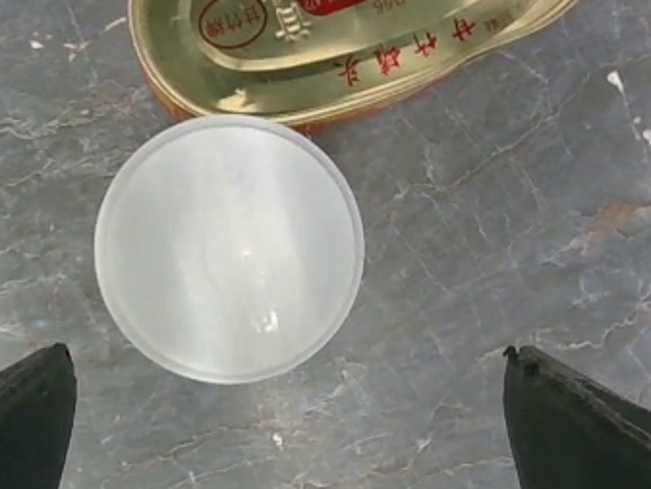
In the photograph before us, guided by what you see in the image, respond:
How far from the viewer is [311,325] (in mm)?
187

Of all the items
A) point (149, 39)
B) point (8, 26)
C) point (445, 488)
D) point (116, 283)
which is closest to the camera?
point (116, 283)

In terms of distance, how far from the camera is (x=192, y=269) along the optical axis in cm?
18.1

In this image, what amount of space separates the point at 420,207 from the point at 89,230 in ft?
0.374

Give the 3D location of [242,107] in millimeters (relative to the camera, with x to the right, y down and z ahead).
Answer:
(-24, -39, 215)

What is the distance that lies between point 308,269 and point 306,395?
0.090m

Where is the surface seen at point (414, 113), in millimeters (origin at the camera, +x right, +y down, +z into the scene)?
(31, -46, 268)

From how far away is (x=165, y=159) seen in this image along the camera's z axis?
17.9 cm

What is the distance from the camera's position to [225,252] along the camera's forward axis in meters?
0.183

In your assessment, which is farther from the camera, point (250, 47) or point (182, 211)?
point (250, 47)

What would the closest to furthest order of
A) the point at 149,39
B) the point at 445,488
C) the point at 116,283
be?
the point at 116,283, the point at 149,39, the point at 445,488

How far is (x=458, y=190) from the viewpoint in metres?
0.273

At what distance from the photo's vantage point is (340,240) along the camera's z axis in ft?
0.619

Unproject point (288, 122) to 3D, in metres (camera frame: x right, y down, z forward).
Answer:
(-0.011, -0.035, 0.218)

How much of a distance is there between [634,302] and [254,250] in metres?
0.172

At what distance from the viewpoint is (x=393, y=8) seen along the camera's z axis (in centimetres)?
22.5

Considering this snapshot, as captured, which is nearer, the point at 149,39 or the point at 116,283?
the point at 116,283

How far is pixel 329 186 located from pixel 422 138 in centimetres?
9.0

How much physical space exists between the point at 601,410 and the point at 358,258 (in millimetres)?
90

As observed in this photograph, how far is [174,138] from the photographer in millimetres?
180

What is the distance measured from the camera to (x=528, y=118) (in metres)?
0.277

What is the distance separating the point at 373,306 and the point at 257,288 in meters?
0.091
